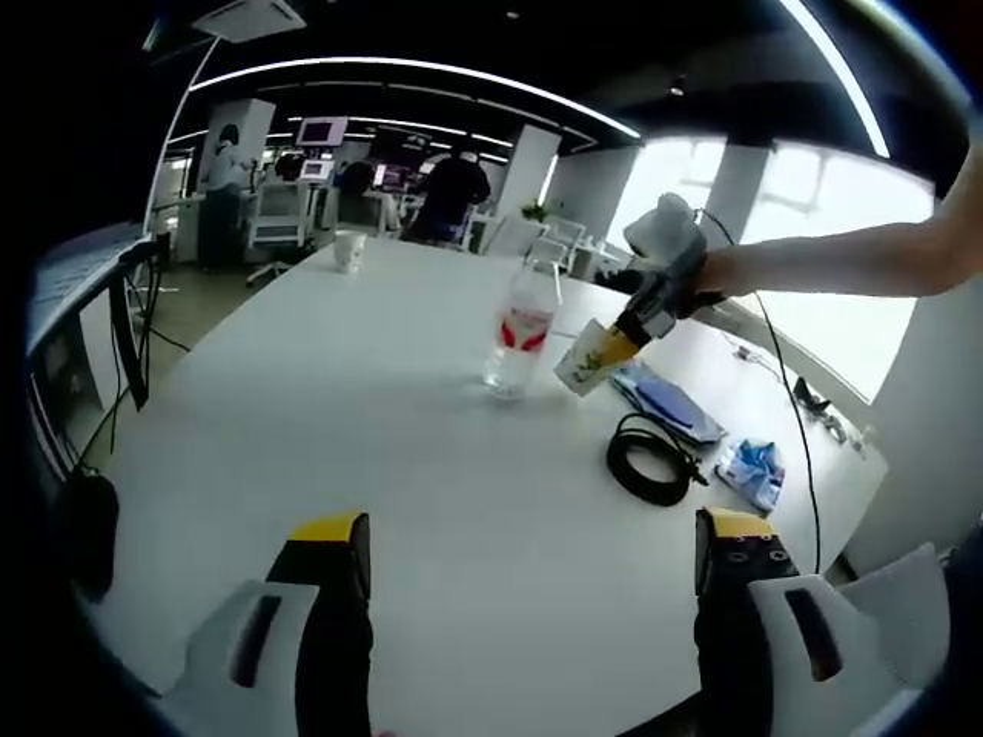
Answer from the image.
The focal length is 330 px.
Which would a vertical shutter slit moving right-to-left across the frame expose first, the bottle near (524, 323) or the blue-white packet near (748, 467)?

the blue-white packet

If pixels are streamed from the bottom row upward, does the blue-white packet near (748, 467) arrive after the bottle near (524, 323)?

no

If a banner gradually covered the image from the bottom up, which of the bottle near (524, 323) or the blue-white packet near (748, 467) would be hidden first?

the blue-white packet

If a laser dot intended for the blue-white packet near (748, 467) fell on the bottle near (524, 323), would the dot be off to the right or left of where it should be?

left

